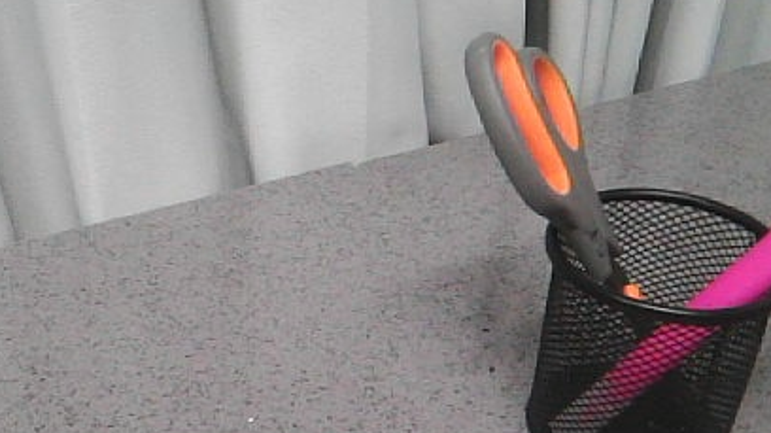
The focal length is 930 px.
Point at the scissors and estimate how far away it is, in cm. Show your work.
Pixel: (520, 87)
Edge pixels: (497, 35), (596, 280)
Span in the image = sqrt((596 - 497)^2 + (280 - 35)^2) = 264 px
Actual span ≈ 10.0 cm
Distance = focal length * actual span / span in the image = 930 * 10.0 / 264 = 35.2 cm
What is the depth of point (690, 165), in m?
0.606
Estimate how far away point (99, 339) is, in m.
0.470
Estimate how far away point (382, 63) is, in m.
0.589
